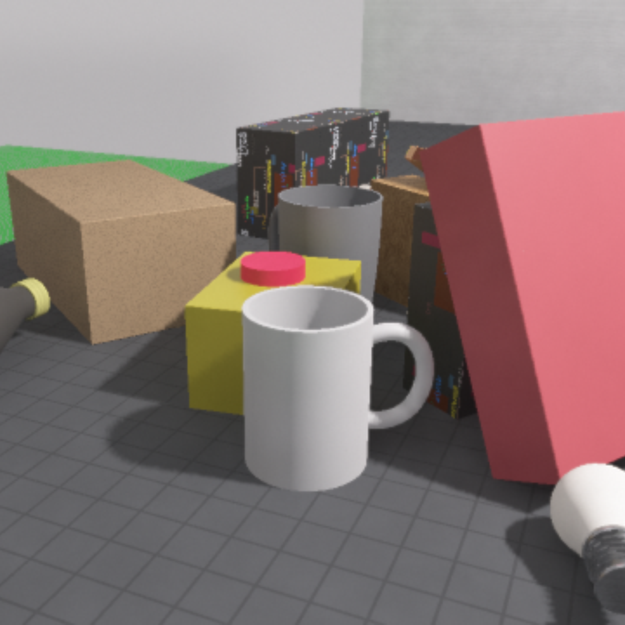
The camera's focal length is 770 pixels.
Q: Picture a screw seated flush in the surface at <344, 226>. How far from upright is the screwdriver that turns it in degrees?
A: about 89°
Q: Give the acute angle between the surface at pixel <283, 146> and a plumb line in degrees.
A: about 0°
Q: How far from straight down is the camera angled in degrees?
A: about 69°
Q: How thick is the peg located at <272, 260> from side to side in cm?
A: about 4.4 cm
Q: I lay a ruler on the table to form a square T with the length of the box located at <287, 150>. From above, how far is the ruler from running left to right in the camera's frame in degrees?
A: about 28°
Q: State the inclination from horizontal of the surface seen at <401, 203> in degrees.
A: about 90°
